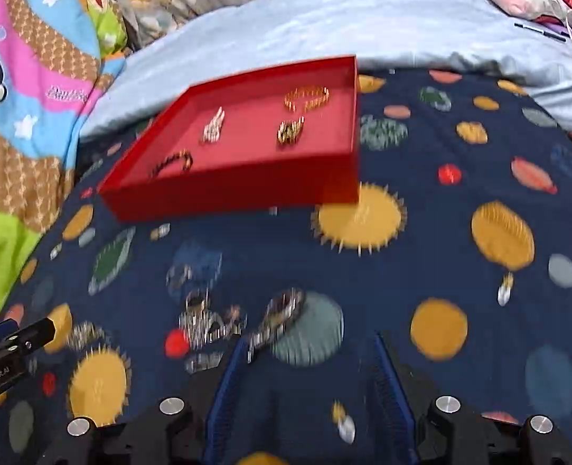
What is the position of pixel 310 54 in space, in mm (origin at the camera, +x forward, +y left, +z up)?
(450, -33, 275)

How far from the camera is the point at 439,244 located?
0.670ft

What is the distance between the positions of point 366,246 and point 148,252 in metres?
0.184

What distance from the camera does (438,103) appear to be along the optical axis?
0.334 metres

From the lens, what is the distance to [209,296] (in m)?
0.224

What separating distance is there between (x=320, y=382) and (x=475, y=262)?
125 millimetres

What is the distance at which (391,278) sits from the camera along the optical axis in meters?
0.197

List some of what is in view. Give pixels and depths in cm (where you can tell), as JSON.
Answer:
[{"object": "dark bead bracelet", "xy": [172, 165]}, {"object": "red tray", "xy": [223, 195], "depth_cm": 26.1}, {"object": "silver bracelet", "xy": [278, 322]}, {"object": "gold bracelet", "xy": [307, 99]}, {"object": "pale blue sheet", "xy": [360, 24], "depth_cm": 56.2}]

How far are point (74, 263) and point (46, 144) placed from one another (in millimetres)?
358

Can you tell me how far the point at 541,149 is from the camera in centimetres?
24.8

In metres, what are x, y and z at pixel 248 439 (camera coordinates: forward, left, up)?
(0.150, 0.022, -0.110)

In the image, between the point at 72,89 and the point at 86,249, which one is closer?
the point at 86,249

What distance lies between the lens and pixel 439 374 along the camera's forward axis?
148 mm

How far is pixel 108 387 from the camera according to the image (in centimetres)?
19.0

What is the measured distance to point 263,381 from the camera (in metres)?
0.172

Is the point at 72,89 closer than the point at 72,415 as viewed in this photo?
No

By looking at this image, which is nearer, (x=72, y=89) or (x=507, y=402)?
(x=507, y=402)

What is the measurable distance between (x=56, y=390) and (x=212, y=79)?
420 mm
